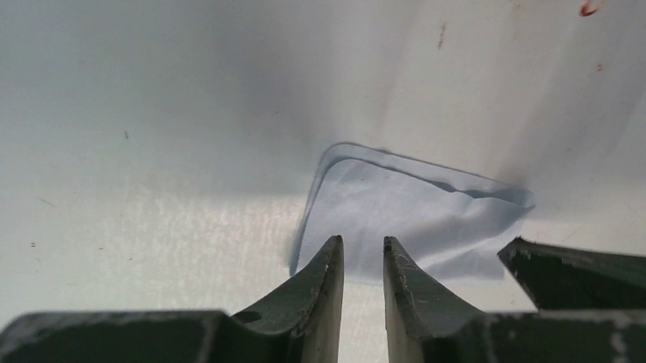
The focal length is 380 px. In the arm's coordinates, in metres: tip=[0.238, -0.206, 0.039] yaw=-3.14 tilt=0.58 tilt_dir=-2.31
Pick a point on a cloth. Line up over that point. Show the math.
Cloth: at (453, 214)
Going straight down, the gripper lands at: (335, 210)
Offset right in the image ≈ 0.068 m
Offset up in the image ≈ -0.017 m
Image right, in the arm's axes = (cos(yaw), sin(yaw)) = (cos(-3.14), sin(-3.14)) = (-1.000, -0.002)
Image up, in the arm's axes = (-sin(yaw), cos(yaw)) = (0.002, -1.000)
Move = offset right * image right + offset up * image up = 0.068 * (-1.000, -0.002) + (-0.017) * (0.002, -1.000) = (-0.068, 0.017) m
Goal = tip + move = (0.238, -0.206) + (-0.068, 0.017) = (0.170, -0.189) m
Distance to move = sqrt((-0.068)^2 + 0.017^2) = 0.070 m
Already lined up (within 0.02 m)? 0.070 >= 0.02, so no
